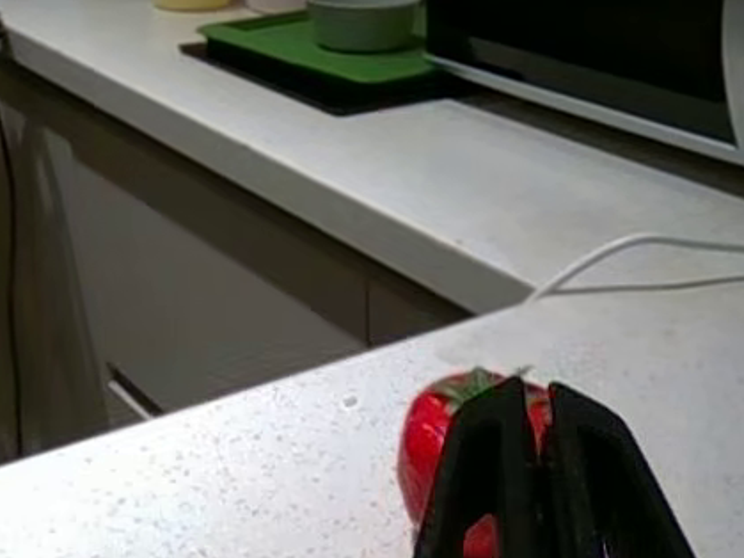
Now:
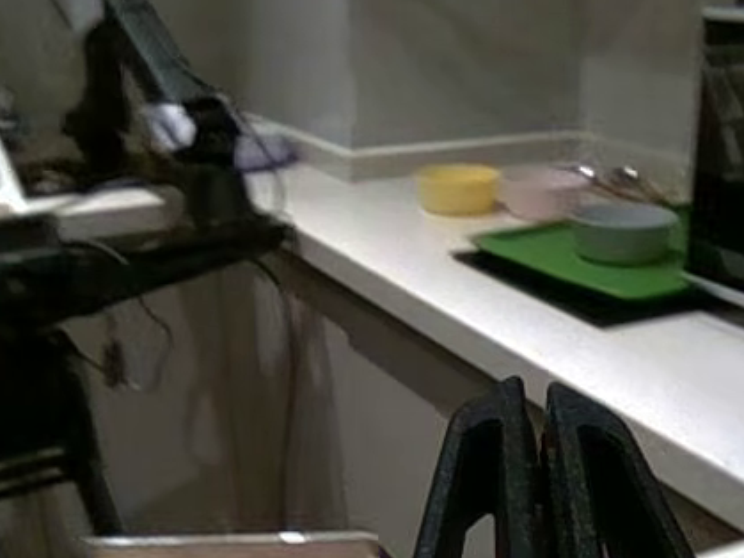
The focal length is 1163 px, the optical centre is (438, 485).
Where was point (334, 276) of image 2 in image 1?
[50, 77]
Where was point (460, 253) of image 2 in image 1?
[190, 46]
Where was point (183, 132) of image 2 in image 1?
out of view
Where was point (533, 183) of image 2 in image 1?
out of view
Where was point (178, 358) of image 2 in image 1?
out of view
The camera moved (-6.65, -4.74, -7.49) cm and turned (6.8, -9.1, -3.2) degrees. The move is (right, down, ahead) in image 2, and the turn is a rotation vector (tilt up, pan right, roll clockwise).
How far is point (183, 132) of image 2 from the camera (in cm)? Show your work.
Match in image 1: out of view, so can't triangulate
Depth by eye ~ 139.0 cm
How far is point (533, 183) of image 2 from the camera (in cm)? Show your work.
Match in image 1: out of view, so can't triangulate
Depth by eye ~ 147.7 cm
